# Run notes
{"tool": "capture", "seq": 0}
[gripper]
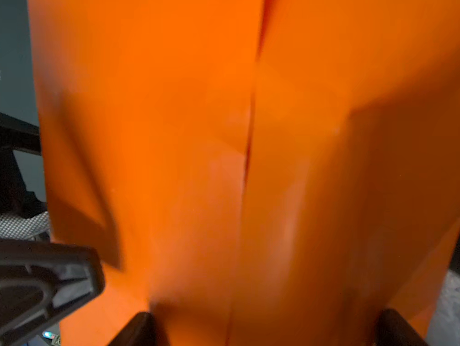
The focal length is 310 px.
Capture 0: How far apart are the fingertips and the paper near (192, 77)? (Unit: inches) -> 2.9 inches
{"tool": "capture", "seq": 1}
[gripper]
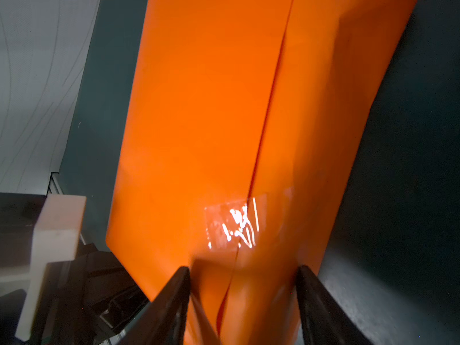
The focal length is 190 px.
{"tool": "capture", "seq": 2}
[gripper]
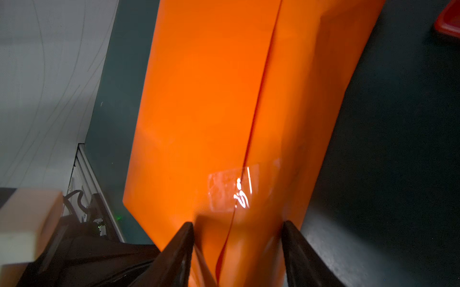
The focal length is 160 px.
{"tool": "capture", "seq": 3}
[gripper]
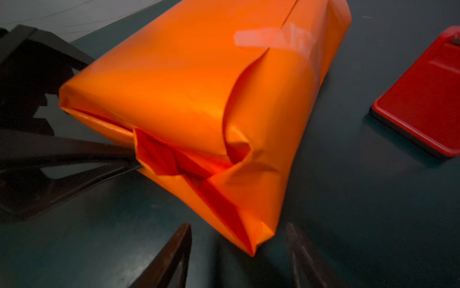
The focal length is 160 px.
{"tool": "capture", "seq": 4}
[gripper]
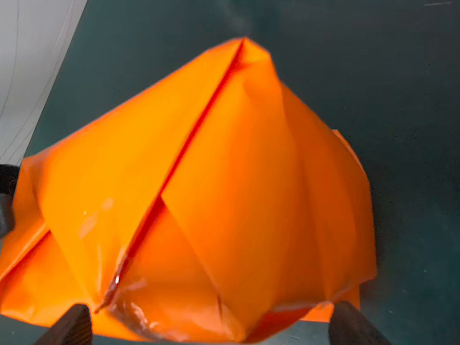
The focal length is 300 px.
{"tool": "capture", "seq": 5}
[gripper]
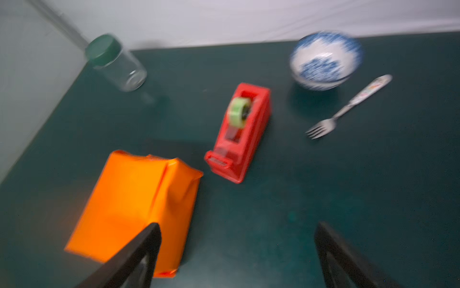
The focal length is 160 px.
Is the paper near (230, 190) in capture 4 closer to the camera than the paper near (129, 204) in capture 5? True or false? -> true
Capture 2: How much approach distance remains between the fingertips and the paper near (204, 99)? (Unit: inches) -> 1.3 inches
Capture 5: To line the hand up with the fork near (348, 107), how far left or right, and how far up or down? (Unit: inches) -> 8.2 inches right, 0.1 inches up
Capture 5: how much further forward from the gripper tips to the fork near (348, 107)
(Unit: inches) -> 8.7 inches
